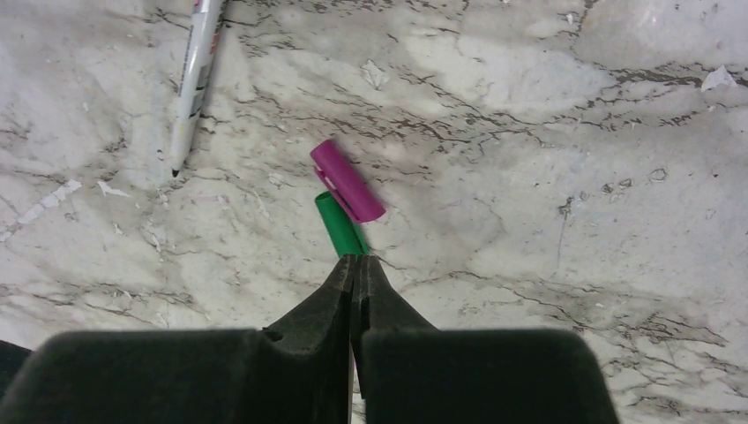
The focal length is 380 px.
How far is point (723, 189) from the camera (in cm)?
15.0
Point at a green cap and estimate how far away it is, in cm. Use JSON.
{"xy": [347, 236], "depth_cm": 18.1}
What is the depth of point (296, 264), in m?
0.21
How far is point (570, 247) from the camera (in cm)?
17.4
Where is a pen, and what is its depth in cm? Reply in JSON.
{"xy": [196, 79], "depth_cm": 15.8}
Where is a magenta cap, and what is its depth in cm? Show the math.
Location: (362, 207)
Edge pixels: (316, 147), (373, 220)
Apparent size = √((373 - 316)² + (220 - 147)²) = 93 px
Physical size ≈ 4.0 cm
Depth = focal length × physical size / apparent size = 380 × 4.0 / 93 = 16.3 cm
